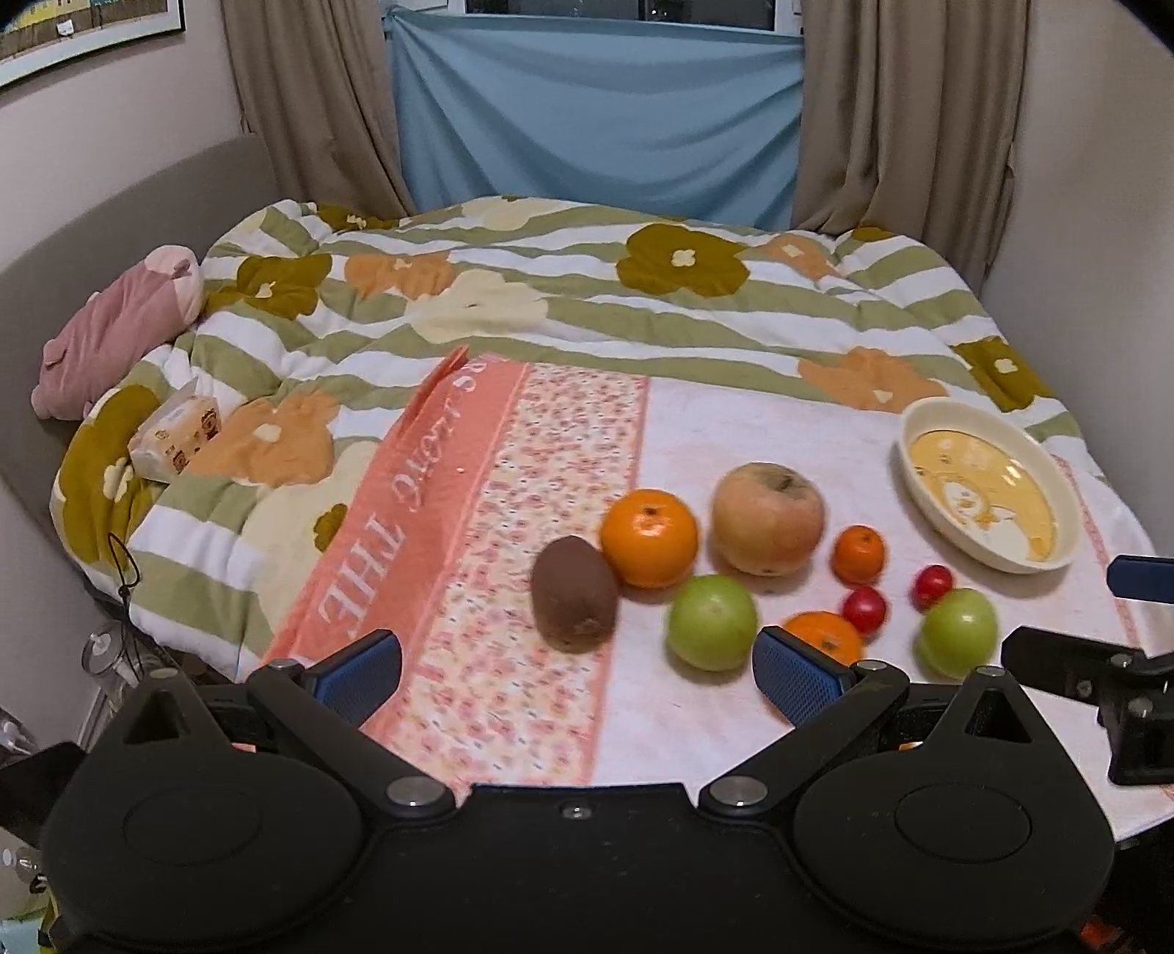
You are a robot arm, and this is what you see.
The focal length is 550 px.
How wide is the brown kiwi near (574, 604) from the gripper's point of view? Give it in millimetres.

49

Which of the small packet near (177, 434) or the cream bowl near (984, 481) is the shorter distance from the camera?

cream bowl

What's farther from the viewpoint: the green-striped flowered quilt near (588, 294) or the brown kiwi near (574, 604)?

green-striped flowered quilt

